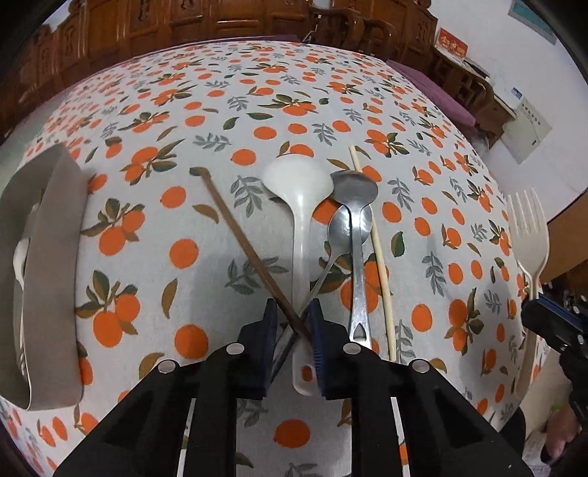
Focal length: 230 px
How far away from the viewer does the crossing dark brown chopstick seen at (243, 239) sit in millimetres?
147 millimeters
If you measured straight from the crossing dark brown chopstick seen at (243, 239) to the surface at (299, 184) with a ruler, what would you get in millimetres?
55 millimeters
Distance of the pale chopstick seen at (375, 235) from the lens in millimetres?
162 millimeters
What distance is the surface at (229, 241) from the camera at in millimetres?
144 millimeters
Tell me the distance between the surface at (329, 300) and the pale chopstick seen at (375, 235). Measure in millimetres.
62 millimeters
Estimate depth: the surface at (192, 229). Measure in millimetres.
144 millimeters
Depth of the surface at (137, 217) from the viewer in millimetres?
140 millimeters
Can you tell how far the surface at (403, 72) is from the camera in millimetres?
698 millimeters
